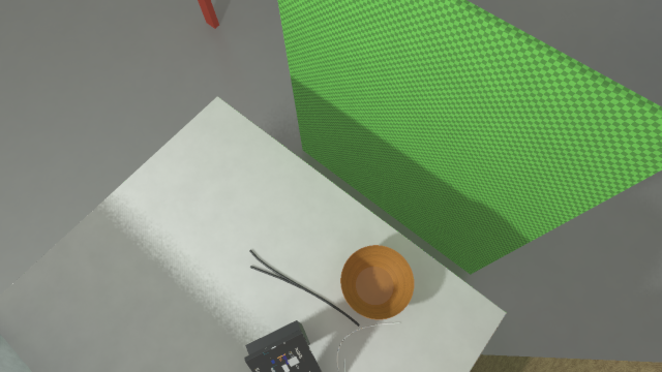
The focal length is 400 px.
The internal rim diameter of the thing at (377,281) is 18.8 cm.
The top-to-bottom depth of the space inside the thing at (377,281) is 7.6 cm.
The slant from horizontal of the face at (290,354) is 54 deg.
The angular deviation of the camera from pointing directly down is 22 deg.
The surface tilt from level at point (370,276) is 0 deg.
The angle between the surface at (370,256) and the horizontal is 58 deg.
